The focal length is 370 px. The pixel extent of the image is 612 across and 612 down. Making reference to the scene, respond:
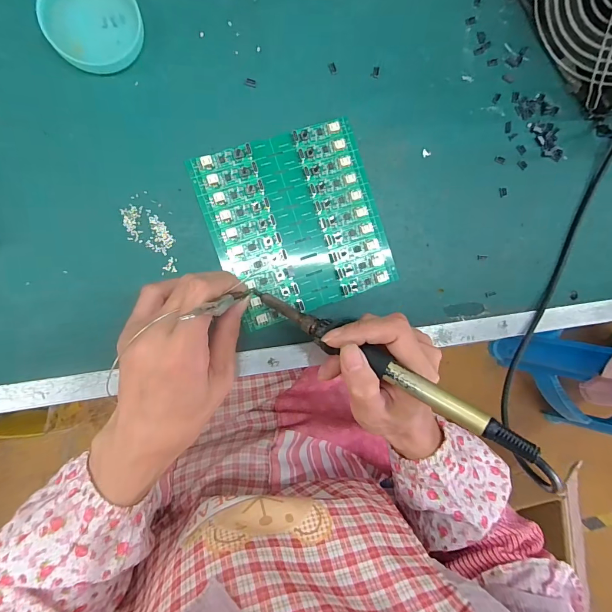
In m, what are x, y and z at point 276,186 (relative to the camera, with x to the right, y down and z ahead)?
(-0.023, -0.095, 0.291)

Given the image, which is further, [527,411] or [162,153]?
[527,411]

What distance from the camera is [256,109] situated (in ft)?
0.95

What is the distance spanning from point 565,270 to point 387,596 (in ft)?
1.00

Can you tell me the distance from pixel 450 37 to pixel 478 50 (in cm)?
2.7

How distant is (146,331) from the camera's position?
8.43 inches

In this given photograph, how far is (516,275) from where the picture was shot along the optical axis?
0.33 metres

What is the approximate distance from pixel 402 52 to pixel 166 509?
1.532 ft

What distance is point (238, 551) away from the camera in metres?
0.24

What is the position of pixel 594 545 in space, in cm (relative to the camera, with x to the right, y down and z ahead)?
(108.9, 90.5, 138.5)

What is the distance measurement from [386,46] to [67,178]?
272mm

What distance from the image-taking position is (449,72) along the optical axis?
1.026 feet

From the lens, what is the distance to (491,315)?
1.067ft

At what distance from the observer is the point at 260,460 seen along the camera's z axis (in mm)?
366

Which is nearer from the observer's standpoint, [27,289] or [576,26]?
[27,289]

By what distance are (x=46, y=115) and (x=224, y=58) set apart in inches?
5.33

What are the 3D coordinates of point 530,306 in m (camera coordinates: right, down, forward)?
(0.201, 0.000, 0.327)

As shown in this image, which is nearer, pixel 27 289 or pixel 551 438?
pixel 27 289

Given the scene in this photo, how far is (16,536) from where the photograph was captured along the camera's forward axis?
22.6 centimetres

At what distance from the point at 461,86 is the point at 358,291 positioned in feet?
0.65

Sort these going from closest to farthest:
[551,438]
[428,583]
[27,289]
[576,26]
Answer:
[428,583], [27,289], [576,26], [551,438]

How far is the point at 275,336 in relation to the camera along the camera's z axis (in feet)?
0.97

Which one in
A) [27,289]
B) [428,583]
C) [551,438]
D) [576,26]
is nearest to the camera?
[428,583]
